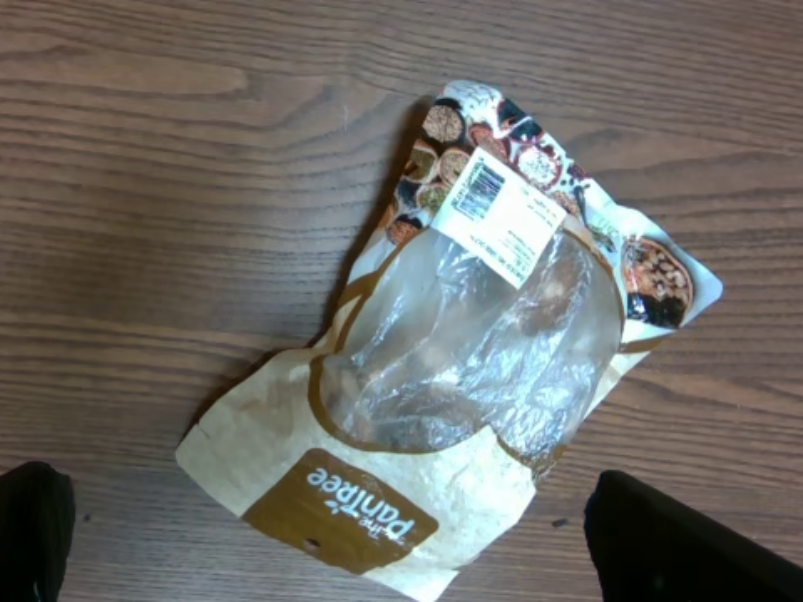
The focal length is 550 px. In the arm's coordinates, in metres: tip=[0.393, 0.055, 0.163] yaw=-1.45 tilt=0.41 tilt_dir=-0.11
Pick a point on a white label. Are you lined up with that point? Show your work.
White label: pixel (499, 216)
Going straight down, the gripper lands at: (288, 354)
Error right in the picture ≈ 0.081 m
Error up in the picture ≈ 0.063 m
Picture right, in the arm's axes = (cos(yaw), sin(yaw)) = (cos(-1.45), sin(-1.45)) = (0.121, -0.993)
Picture up, in the arm's axes = (-sin(yaw), cos(yaw)) = (0.993, 0.121)
Move = error right × picture right + error up × picture up = 0.081 × (0.121, -0.993) + 0.063 × (0.993, 0.121) = (0.072, -0.073) m
Goal = tip + move = (0.393, 0.055) + (0.072, -0.073) = (0.465, -0.018) m
Distance to move = √(0.072² + (-0.073)²) = 0.103 m
Lined up (within 0.02 m)? 0.103 ≥ 0.02, so no
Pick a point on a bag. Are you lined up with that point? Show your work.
Bag: pixel (377, 450)
Going straight down, the gripper lands at: (288, 354)
Error right in the picture ≈ 0.035 m
Error up in the picture ≈ -0.033 m
Picture right, in the arm's axes = (cos(yaw), sin(yaw)) = (cos(-1.45), sin(-1.45)) = (0.121, -0.993)
Picture up, in the arm's axes = (-sin(yaw), cos(yaw)) = (0.993, 0.121)
Move = error right × picture right + error up × picture up = 0.035 × (0.121, -0.993) + (-0.033) × (0.993, 0.121) = (-0.029, -0.039) m
Goal = tip + move = (0.393, 0.055) + (-0.029, -0.039) = (0.364, 0.016) m
Distance to move = √((-0.029)² + (-0.039)²) = 0.049 m
Lined up (within 0.02 m)? 0.049 ≥ 0.02, so no
